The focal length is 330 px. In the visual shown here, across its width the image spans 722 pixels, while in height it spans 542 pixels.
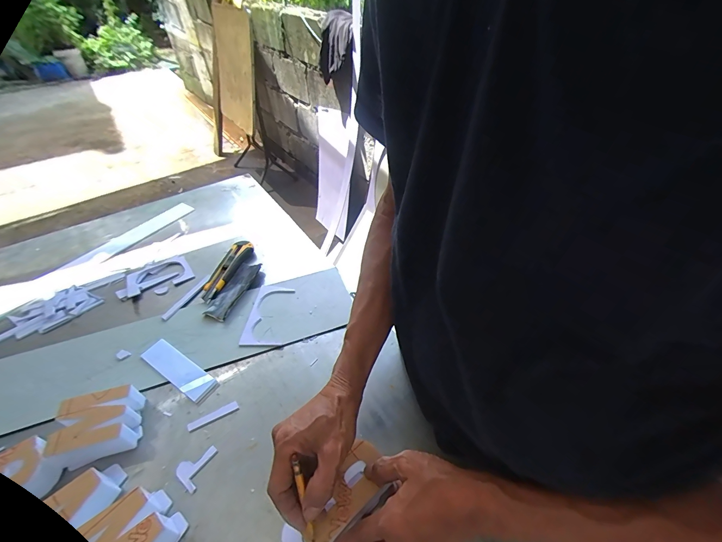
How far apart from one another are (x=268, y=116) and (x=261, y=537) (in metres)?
2.505

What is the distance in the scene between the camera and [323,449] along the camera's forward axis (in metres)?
0.320

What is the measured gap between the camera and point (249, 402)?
0.475 meters

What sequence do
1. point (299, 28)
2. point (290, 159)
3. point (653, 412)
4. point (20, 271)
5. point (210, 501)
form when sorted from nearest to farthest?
point (653, 412)
point (210, 501)
point (20, 271)
point (299, 28)
point (290, 159)

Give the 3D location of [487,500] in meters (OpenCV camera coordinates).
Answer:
(0.107, 0.194, 0.283)

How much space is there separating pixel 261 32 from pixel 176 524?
8.035ft

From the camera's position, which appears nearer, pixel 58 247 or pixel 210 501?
pixel 210 501

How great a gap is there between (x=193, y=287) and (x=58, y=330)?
0.217m

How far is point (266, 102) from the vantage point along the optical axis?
233.1 cm

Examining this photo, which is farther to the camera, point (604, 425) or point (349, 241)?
point (349, 241)

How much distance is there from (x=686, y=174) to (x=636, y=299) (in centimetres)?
8.4

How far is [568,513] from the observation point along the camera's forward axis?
0.253 m

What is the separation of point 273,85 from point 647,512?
8.939ft

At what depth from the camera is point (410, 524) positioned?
0.301m

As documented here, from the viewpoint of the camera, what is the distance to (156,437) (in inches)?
17.67

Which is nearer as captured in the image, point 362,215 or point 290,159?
point 362,215

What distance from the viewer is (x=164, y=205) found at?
2.711 feet

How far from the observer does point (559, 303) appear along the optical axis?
247 millimetres

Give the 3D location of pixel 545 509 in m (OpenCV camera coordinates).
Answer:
(0.144, 0.187, 0.261)

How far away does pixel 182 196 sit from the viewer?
2.834 feet

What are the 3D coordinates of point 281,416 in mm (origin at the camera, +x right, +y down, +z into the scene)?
(-111, 201, 463)

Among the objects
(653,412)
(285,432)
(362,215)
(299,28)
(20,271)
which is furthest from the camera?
(299,28)

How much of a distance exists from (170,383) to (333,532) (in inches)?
12.49
